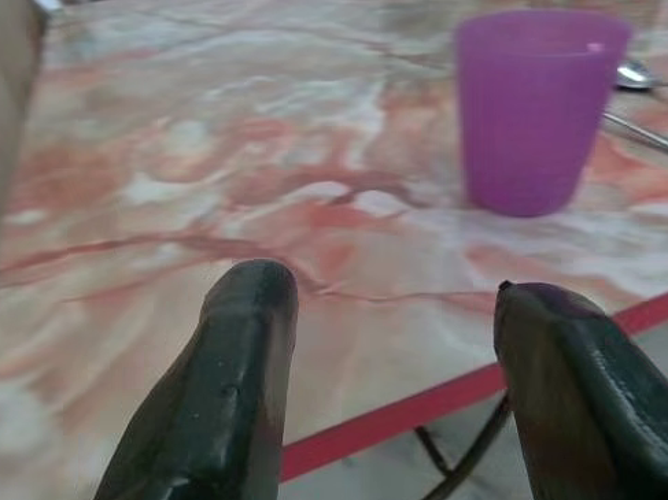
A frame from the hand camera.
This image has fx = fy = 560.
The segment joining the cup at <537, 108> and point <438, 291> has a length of 8.5 centimetres.
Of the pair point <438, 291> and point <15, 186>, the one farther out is point <15, 186>.
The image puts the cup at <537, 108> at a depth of 22.2 centimetres.
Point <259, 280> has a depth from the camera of 9.5 centimetres.
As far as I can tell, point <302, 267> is 25.2 centimetres from the camera.
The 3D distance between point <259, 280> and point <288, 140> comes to 27.7 centimetres.
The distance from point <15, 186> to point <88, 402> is 20.4 centimetres.
